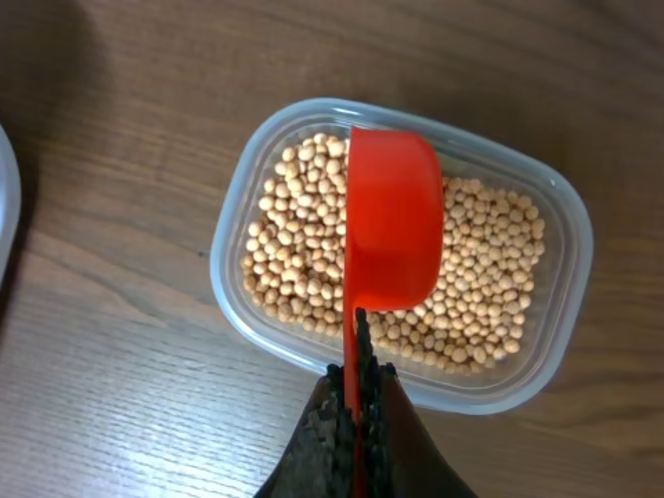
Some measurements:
Q: Need the closer of the spot at [367, 28] and the spot at [479, 307] to the camera.
A: the spot at [479, 307]
Q: Guess how far the spot at [300, 151] is from the lens.
A: 8.3 inches
Q: Which is nearer to us in this shot, the spot at [505, 238] or the spot at [617, 350]?
A: the spot at [505, 238]
